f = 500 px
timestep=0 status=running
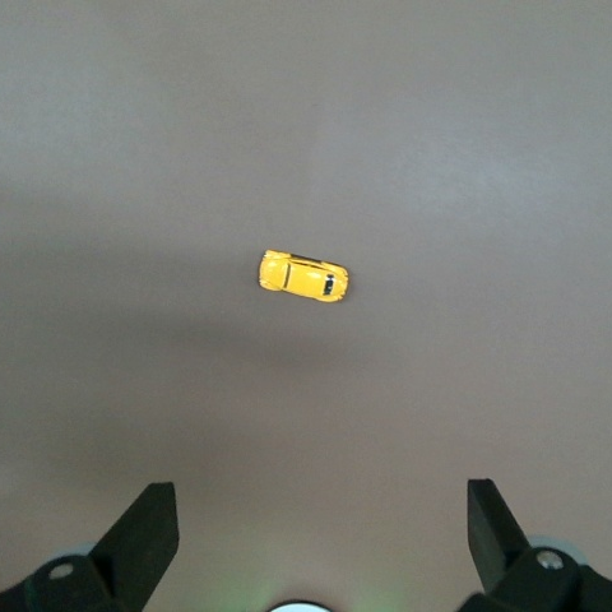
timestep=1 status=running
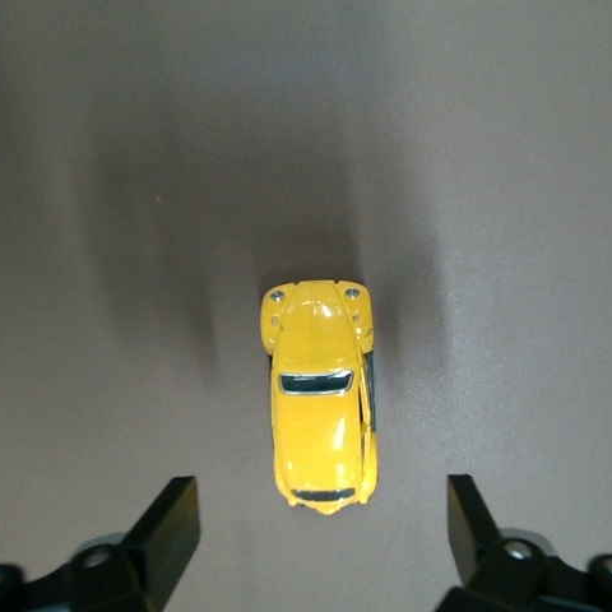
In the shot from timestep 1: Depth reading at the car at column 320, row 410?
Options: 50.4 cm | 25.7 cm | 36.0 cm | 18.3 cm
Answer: 18.3 cm
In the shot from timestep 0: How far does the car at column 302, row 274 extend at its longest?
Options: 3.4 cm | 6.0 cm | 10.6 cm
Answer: 10.6 cm
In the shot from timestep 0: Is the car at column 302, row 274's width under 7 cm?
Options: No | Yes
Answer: Yes
